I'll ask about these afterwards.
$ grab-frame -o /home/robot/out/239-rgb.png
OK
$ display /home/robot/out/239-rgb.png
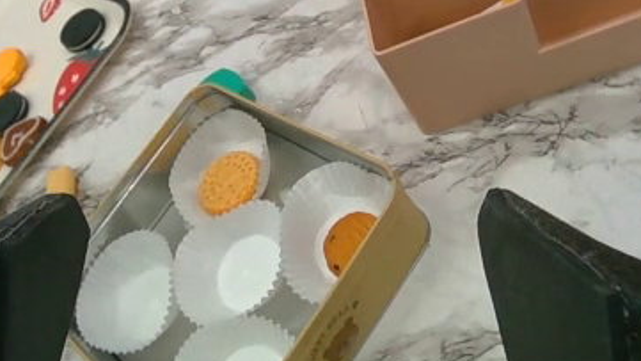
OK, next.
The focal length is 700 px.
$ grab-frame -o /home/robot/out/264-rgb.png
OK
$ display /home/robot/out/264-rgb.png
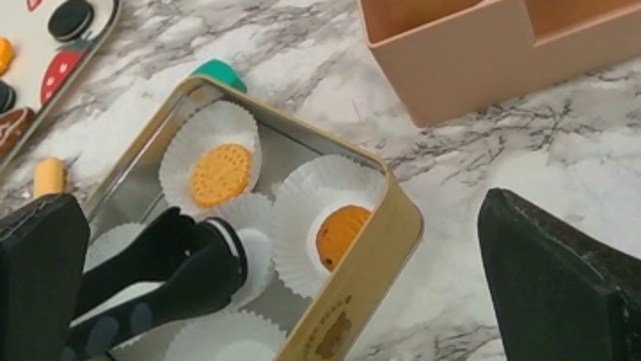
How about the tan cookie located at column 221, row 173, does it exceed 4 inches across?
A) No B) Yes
A
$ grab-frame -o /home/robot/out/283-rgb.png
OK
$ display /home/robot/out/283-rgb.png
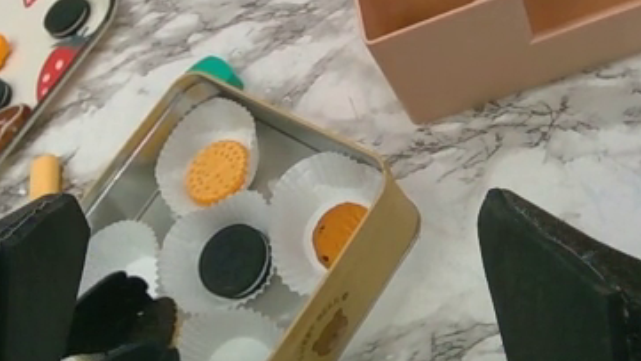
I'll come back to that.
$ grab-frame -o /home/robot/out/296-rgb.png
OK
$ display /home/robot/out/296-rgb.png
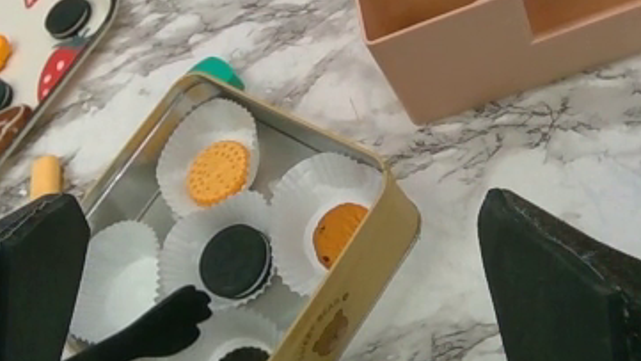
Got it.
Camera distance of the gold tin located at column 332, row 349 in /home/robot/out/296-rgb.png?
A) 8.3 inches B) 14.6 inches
B
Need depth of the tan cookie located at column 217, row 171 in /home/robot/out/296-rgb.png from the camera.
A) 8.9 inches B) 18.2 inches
B
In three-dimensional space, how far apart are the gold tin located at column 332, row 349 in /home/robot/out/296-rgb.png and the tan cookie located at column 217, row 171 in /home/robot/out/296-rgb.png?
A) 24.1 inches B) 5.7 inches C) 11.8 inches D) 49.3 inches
B
